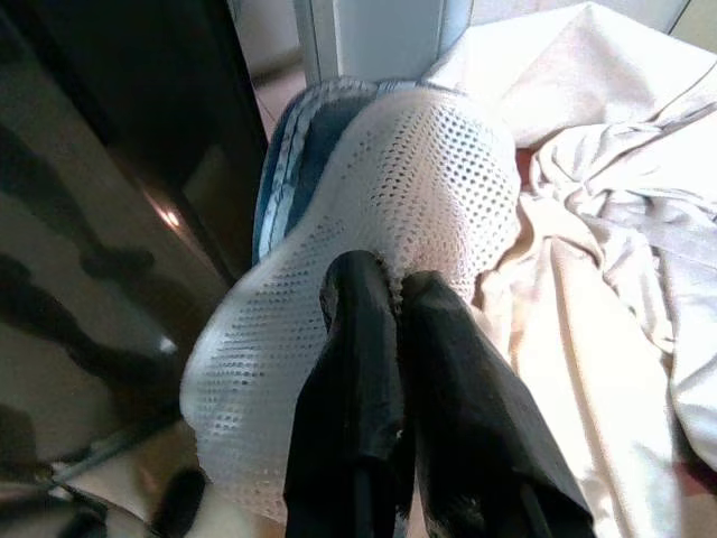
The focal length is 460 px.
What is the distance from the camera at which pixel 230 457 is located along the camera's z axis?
0.11 metres

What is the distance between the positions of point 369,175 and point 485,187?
3.7 cm

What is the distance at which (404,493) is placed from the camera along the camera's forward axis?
62mm

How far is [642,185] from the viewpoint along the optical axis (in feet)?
1.07

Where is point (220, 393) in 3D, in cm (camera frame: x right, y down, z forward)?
(-3.7, 3.5, 12.2)

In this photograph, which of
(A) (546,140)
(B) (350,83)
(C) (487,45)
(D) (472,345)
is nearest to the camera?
(D) (472,345)

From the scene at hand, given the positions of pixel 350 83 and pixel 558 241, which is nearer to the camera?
pixel 350 83

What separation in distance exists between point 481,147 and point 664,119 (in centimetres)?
25.8

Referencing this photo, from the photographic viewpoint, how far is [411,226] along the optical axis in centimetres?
11.2

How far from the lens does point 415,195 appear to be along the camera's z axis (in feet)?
0.39

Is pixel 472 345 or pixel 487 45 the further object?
pixel 487 45

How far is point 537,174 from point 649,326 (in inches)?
5.29

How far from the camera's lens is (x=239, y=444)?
0.11 m

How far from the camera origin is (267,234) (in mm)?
152

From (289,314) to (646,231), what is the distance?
28.1 centimetres

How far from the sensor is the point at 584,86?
31.1 cm

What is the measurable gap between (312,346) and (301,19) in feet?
0.94

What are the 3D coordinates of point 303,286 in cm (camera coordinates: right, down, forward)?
(-1.5, 0.6, 12.7)

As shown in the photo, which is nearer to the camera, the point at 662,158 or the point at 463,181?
the point at 463,181

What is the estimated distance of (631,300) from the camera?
290 millimetres

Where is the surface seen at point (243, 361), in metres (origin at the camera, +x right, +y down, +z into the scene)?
(-0.031, 0.027, 0.124)

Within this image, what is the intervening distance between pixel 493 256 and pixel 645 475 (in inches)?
7.96

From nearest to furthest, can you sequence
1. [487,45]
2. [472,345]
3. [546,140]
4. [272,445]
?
[472,345], [272,445], [487,45], [546,140]
